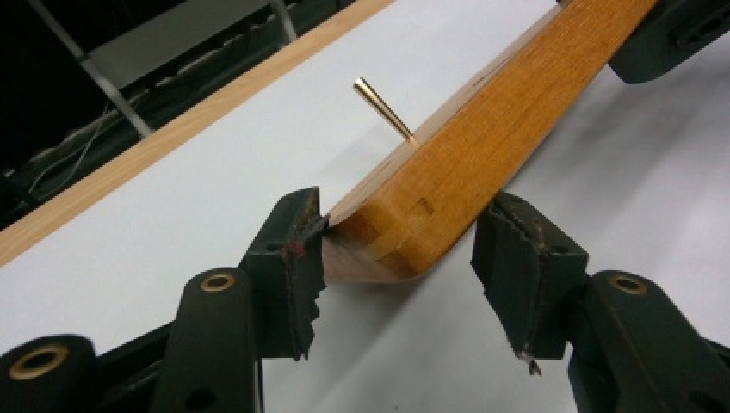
The range from the camera to the surface at (395, 202) is 3 in.
The distance from the camera to the surface at (429, 21) is 13 in.
The surface at (179, 252) has a depth from the camera of 9 in.
The surface at (157, 234) appears at a camera distance of 9 in.
The surface at (365, 171) sits 9 in from the camera.
